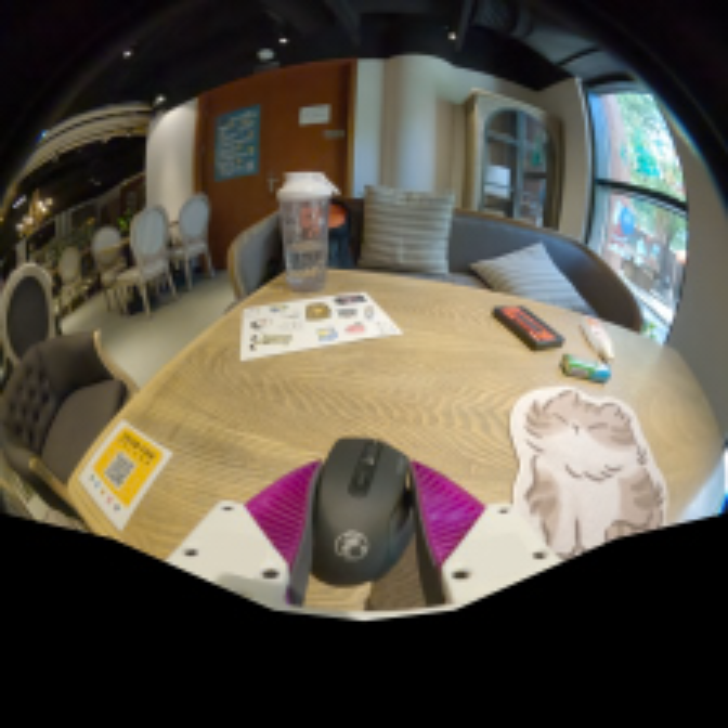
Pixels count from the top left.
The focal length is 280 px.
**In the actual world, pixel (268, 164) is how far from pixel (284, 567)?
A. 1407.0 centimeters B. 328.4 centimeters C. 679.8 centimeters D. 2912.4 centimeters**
B.

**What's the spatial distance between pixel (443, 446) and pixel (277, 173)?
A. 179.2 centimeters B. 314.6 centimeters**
B.

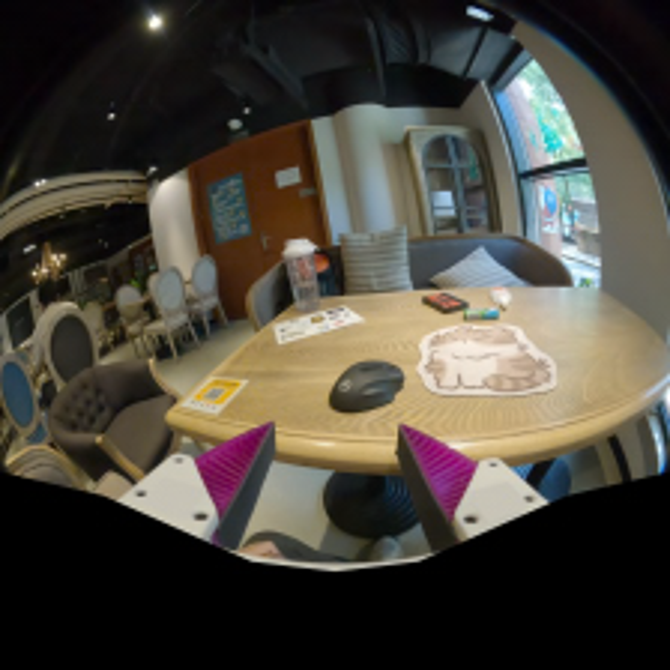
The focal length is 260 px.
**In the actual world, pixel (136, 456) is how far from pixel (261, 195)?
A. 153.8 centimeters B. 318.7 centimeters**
B.

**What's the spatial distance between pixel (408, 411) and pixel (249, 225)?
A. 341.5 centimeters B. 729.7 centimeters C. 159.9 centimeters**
A.

